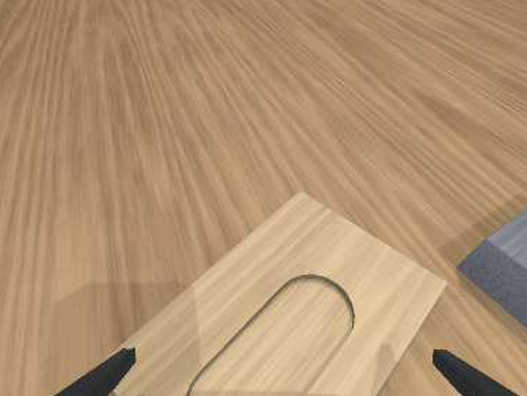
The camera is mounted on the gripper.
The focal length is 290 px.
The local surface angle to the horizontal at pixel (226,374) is 0°.
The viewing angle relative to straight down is 42°.
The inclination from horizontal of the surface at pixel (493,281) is 90°.
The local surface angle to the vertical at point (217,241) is 90°.
